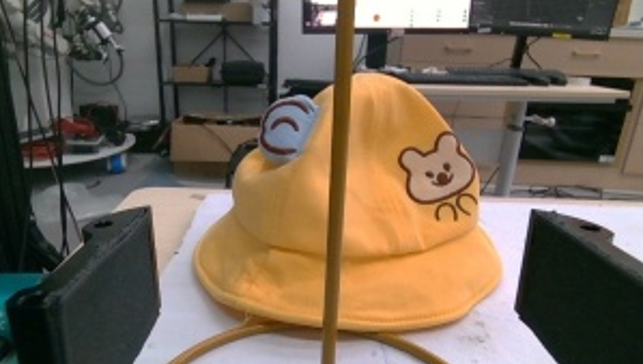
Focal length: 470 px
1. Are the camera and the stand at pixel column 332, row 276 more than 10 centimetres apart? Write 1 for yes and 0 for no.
1
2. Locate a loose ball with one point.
No loose ball in this image.
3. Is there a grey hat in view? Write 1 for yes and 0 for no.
0
